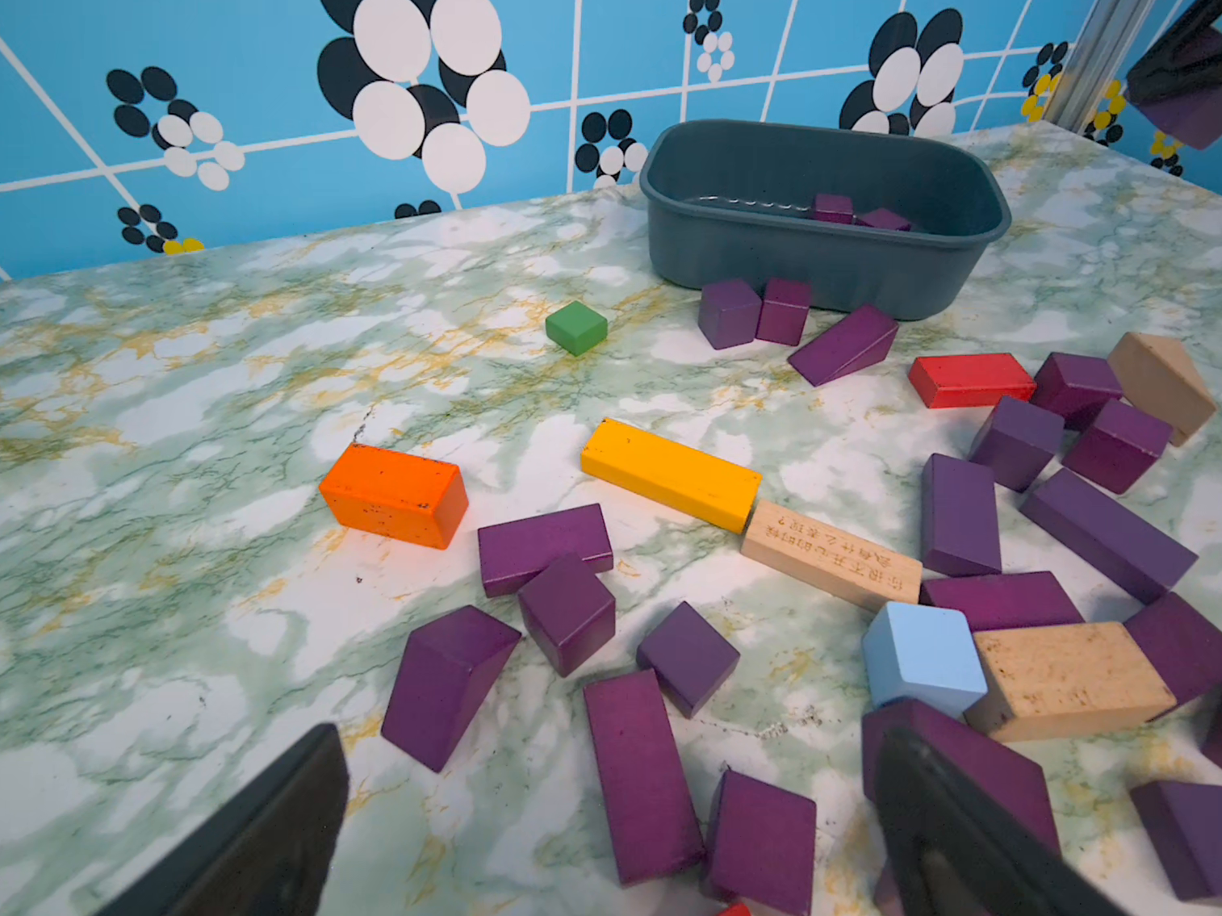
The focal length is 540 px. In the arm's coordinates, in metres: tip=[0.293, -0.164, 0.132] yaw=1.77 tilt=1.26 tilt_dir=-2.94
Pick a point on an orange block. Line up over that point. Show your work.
Orange block: pixel (397, 495)
Where the gripper would land: (598, 884)
Gap right in the image ~ -0.093 m
Gap up in the image ~ 0.131 m
Image right, in the arm's axes = (cos(yaw), sin(yaw)) = (cos(1.77), sin(1.77)) = (-0.198, 0.980)
Image up, in the arm's axes = (-sin(yaw), cos(yaw)) = (-0.980, -0.198)
Move = gap right * image right + gap up * image up = -0.093 * (-0.198, 0.980) + 0.131 * (-0.980, -0.198) = (-0.110, -0.117) m
New position = tip + move = (0.293, -0.164) + (-0.110, -0.117) = (0.183, -0.281) m
Length of the move = sqrt((-0.110)**2 + (-0.117)**2) = 0.161 m
Lined up to begin with (within 0.02 m)? 0.161 >= 0.02, so no
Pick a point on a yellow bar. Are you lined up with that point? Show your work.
Yellow bar: pixel (666, 471)
Where the gripper would land: (598, 884)
Gap right in the image ~ 0.035 m
Gap up in the image ~ 0.157 m
Image right, in the arm's axes = (cos(yaw), sin(yaw)) = (cos(1.77), sin(1.77)) = (-0.198, 0.980)
Image up, in the arm's axes = (-sin(yaw), cos(yaw)) = (-0.980, -0.198)
Move = gap right * image right + gap up * image up = 0.035 * (-0.198, 0.980) + 0.157 * (-0.980, -0.198) = (-0.161, 0.003) m
New position = tip + move = (0.293, -0.164) + (-0.161, 0.003) = (0.132, -0.161) m
Length of the move = sqrt((-0.161)**2 + 0.003**2) = 0.161 m
Lined up (within 0.02 m)? 0.161 >= 0.02, so no
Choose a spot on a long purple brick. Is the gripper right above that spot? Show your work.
Long purple brick: pixel (1102, 532)
Where the gripper would land: (598, 884)
Gap right in the image ~ 0.237 m
Gap up in the image ~ 0.122 m
Image right, in the arm's axes = (cos(yaw), sin(yaw)) = (cos(1.77), sin(1.77)) = (-0.198, 0.980)
Image up, in the arm's axes = (-sin(yaw), cos(yaw)) = (-0.980, -0.198)
Move = gap right * image right + gap up * image up = 0.237 * (-0.198, 0.980) + 0.122 * (-0.980, -0.198) = (-0.166, 0.208) m
New position = tip + move = (0.293, -0.164) + (-0.166, 0.208) = (0.127, 0.044) m
Length of the move = sqrt((-0.166)**2 + 0.208**2) = 0.266 m
Lined up (within 0.02 m)? 0.266 >= 0.02, so no
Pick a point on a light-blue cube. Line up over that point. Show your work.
Light-blue cube: pixel (919, 646)
Where the gripper would land: (598, 884)
Gap right in the image ~ 0.121 m
Gap up in the image ~ 0.062 m
Image right, in the arm's axes = (cos(yaw), sin(yaw)) = (cos(1.77), sin(1.77)) = (-0.198, 0.980)
Image up, in the arm's axes = (-sin(yaw), cos(yaw)) = (-0.980, -0.198)
Move = gap right * image right + gap up * image up = 0.121 * (-0.198, 0.980) + 0.062 * (-0.980, -0.198) = (-0.085, 0.106) m
New position = tip + move = (0.293, -0.164) + (-0.085, 0.106) = (0.208, -0.058) m
Length of the move = sqrt((-0.085)**2 + 0.106**2) = 0.136 m
Lined up to begin with (within 0.02 m)? 0.136 >= 0.02, so no
